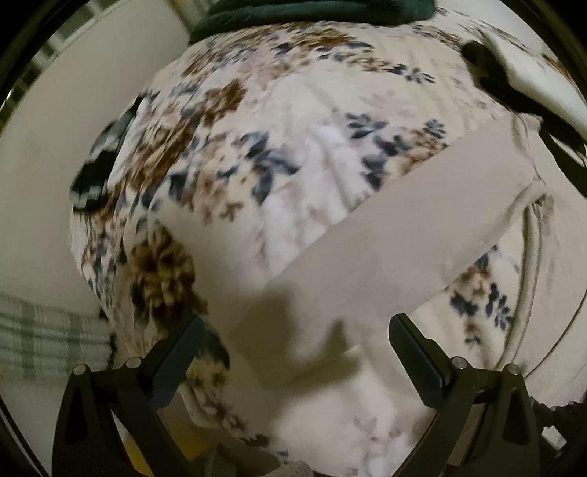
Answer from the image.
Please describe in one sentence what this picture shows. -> Two black gripper fingers are positioned above a floral-patterned fabric on which a grey sleeve-like piece of cloth and other textiles are lying.
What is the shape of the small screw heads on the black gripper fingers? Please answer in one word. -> Round
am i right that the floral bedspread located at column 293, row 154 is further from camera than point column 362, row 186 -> yes
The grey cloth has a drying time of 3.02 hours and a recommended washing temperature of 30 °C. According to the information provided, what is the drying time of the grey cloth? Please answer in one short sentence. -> The drying time of the grey cloth is 3.02 hours.
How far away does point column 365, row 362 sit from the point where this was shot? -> Looks like 157 mm.
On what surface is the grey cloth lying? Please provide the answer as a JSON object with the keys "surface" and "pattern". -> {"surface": "fabric covering", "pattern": "floral"}
